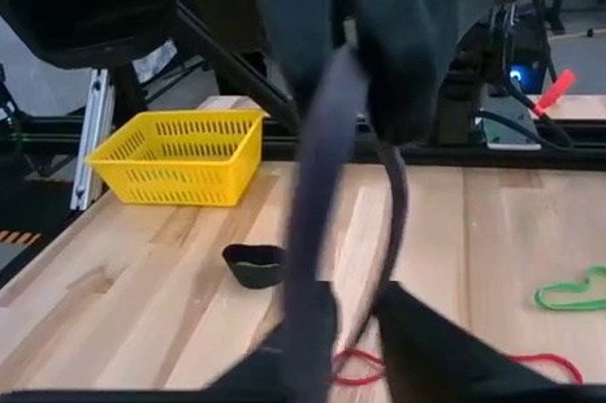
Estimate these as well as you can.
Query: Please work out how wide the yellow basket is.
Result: I'd put it at 16.3 cm.
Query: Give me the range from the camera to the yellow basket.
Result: About 38.7 cm from the camera.
